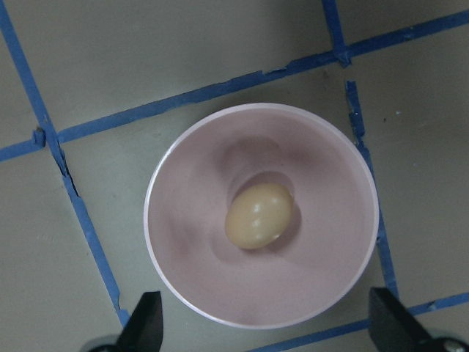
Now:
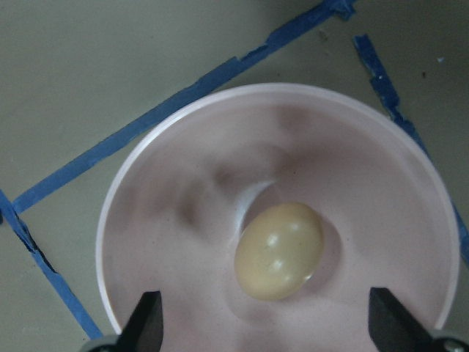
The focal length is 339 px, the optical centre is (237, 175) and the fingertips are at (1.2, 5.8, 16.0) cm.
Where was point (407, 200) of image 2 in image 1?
[353, 201]
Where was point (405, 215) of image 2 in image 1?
[349, 210]
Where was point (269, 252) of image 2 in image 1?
[253, 213]
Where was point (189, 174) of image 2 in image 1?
[210, 147]
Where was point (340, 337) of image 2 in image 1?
[287, 285]
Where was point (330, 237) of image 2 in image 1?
[295, 216]
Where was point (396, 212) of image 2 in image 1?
[344, 207]
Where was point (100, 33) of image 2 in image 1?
[163, 23]
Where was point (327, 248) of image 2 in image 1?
[290, 222]
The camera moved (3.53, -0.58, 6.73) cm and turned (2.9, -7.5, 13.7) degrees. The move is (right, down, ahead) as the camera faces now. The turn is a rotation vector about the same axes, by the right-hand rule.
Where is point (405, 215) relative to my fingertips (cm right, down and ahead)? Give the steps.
Same point in image 1: (349, 210)
Lens distortion: small
With the camera's turn undone = (349, 210) rotated by (-2.9, 7.5, -13.7) degrees = (409, 195)
Shift in y = 195 − 215 = -20 px
Pixels from centre = 195 − 175 = 20 px
Depth = (focal length × move down − pixels from centre × move ahead) ÷ shift = (339 × (-0.58) − 20 × 6.73) ÷ (-20) = (-196.62 − 134.6) ÷ (-20) = -331.22 ÷ (-20) = 16.6 cm
Right of the camera = (x − centre x) × depth ÷ focal length = (405 − 237) × 16.6 ÷ 339 = 8.2 cm
Down from the camera = (y − centre y) × depth ÷ focal length = (215 − 175) × 16.6 ÷ 339 = 2.0 cm
Offset = (right, down, depth) − fingertips = (8.2, 2.0, 16.6) − (1.2, 5.8, 16.0) = (7.0, -3.8, 0.6) cm
Is that point where the fingertips would close? no
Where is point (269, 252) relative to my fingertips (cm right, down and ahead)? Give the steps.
Same point in image 1: (253, 213)
Lens distortion: small
With the camera's turn undone = (253, 213) rotated by (-2.9, 7.5, -13.7) degrees = (309, 221)
Shift in x = 309 − 269 = 40 px
Pixels from centre = 309 − 237 = 72 px
Depth = (focal length × move right − pixels from centre × move ahead) ÷ shift = (339 × 3.53 − 72 × 6.73) ÷ 40 = (1196.67 − 484.56) ÷ 40 = 712.11 ÷ 40 = 17.8 cm
Right of the camera = (x − centre x) × depth ÷ focal length = (269 − 237) × 17.8 ÷ 339 = 1.7 cm
Down from the camera = (y − centre y) × depth ÷ focal length = (252 − 175) × 17.8 ÷ 339 = 4.0 cm
Offset = (right, down, depth) − fingertips = (1.7, 4.0, 17.8) − (1.2, 5.8, 16.0) = (0.5, -1.8, 1.8) cm
Is that point where the fingertips would close? no
